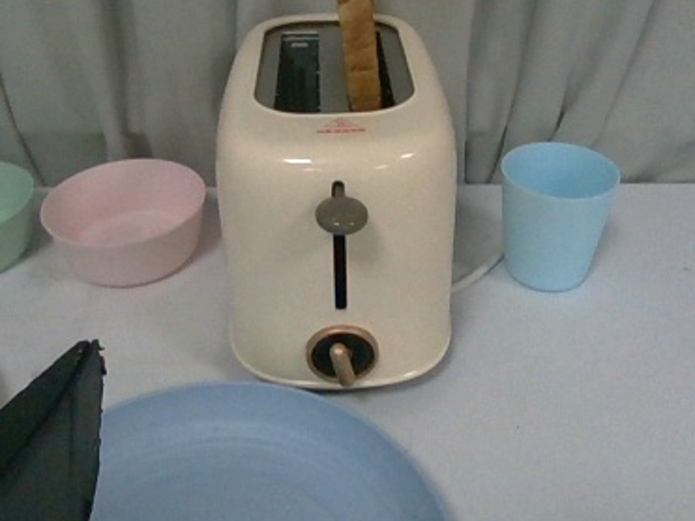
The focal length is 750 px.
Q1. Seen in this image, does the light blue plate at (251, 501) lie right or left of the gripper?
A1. Left

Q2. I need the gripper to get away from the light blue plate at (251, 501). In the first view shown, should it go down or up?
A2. Up

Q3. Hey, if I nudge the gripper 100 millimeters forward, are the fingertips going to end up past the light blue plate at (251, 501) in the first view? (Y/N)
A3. N

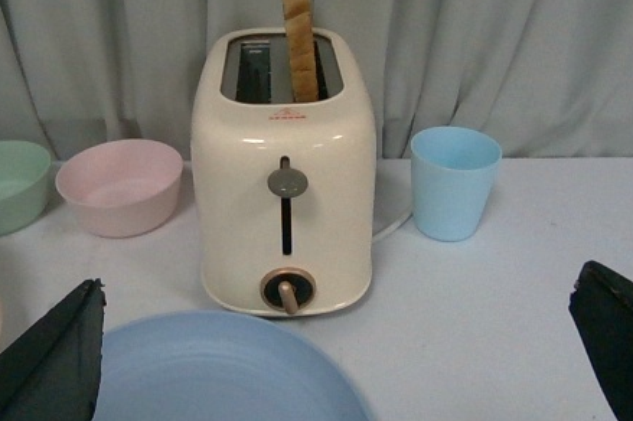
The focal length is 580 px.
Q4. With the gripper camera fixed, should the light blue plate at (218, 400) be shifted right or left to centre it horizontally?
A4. Right

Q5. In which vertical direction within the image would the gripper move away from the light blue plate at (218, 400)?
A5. Up

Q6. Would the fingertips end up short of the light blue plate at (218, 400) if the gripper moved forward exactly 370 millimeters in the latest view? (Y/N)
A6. N

